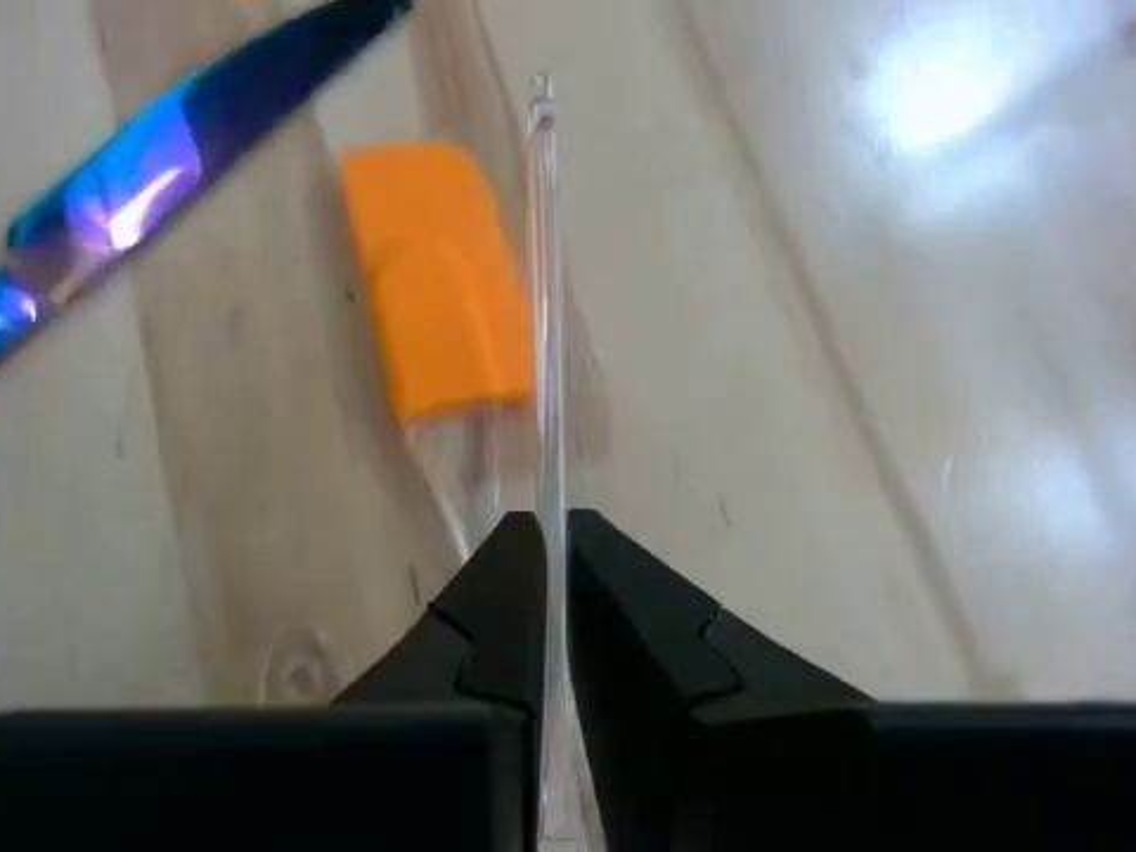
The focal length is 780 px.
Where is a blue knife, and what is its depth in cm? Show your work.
Position in the image: (50, 226)
Endpoints: (12, 221), (76, 295)
Size in the image = sqrt((76 - 12)^2 + (295 - 221)^2) = 98 px
Real size ≈ 1.8 cm
Depth = focal length * real size / size in the image = 780 * 1.8 / 98 = 14.3 cm
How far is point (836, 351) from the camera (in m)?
0.175
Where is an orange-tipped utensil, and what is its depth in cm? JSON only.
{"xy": [441, 273], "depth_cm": 15.3}
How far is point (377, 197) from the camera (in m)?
0.156
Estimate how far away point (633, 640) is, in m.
0.070
